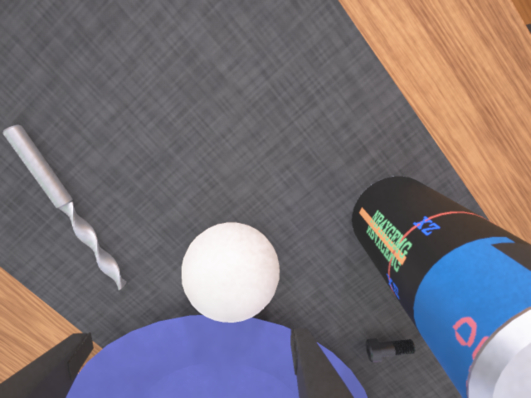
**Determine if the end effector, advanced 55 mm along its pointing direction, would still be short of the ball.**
No

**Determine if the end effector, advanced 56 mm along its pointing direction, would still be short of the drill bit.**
Yes

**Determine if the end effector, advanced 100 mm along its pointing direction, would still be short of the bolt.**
No

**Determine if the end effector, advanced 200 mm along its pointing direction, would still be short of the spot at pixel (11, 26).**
No

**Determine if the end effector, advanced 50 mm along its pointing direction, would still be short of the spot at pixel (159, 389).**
Yes

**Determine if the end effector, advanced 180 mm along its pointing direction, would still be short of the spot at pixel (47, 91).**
No

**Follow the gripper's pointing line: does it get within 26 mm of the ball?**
Yes

